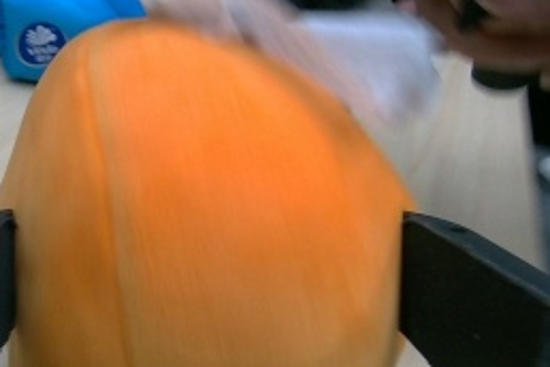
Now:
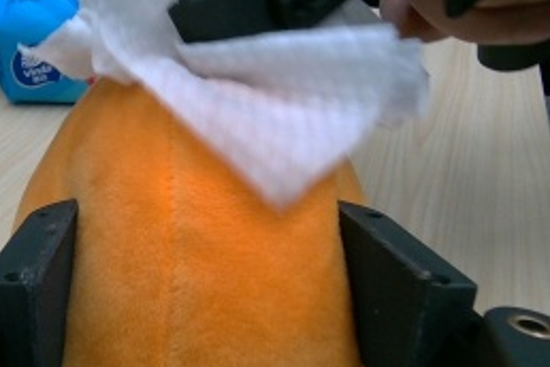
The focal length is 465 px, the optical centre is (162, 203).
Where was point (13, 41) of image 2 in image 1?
[22, 16]
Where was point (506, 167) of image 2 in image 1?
[490, 203]
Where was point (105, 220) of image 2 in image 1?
moved
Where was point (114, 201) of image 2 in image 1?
moved
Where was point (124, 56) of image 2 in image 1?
moved
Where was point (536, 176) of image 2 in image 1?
[516, 215]
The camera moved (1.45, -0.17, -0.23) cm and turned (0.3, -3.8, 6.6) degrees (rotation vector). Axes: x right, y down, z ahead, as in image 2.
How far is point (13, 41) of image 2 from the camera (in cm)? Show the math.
Same point in image 1: (22, 16)
Lens distortion: small
Corrected for the turn = (22, 16) rotated by (-0.3, 3.8, -6.6) degrees = (35, 38)
Parallax in x = 35 - 13 = 22 px
Pixels from centre = 35 - 162 = -127 px
Depth = (focal length · move right - pixels from centre · move ahead) / parallax = (465 · 1.45 - (-127) · (-0.23)) / 22 = (674.25 - 29.21) / 22 = 645.04 / 22 = 29.3 cm
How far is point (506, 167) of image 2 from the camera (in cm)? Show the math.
Same point in image 1: (490, 203)
Lens distortion: small
Corrected for the turn = (490, 203) rotated by (-0.3, 3.8, -6.6) degrees = (536, 164)
Parallax in x = 536 - 506 = 30 px
Pixels from centre = 536 - 162 = 374 px
Depth = (focal length · move right - pixels from centre · move ahead) / parallax = (465 · 1.45 - 374 · (-0.23)) / 30 = (674.25 - (-86.02)) / 30 = 760.27 / 30 = 25.3 cm
